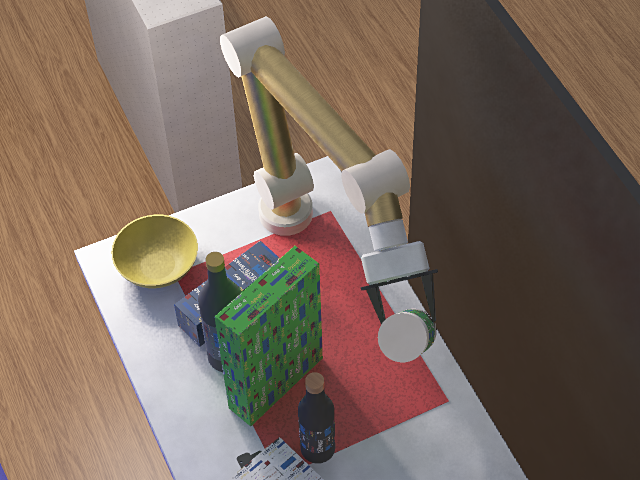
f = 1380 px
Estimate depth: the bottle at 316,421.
Approximately 2.25 m.
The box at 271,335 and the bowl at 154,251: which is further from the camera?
The bowl.
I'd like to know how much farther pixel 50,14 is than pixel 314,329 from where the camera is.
Approximately 1.89 m.
